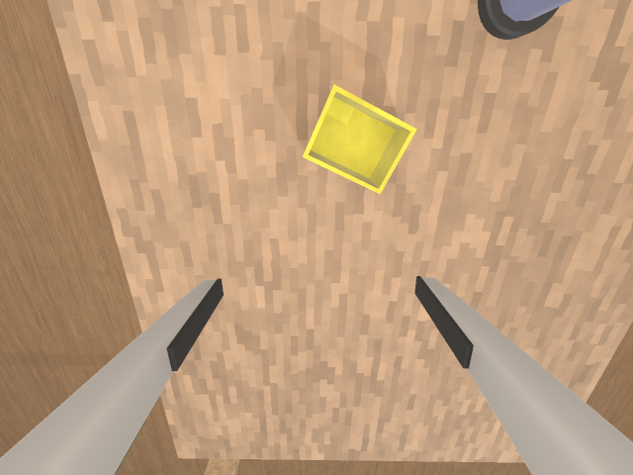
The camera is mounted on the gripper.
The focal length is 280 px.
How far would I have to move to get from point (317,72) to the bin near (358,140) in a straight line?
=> about 9.8 centimeters
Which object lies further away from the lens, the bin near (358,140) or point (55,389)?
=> point (55,389)
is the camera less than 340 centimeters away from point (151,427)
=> yes
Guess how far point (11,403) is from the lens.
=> about 173.9 centimeters
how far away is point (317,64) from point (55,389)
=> about 238.5 centimeters
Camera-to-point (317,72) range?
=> about 35.1 centimeters
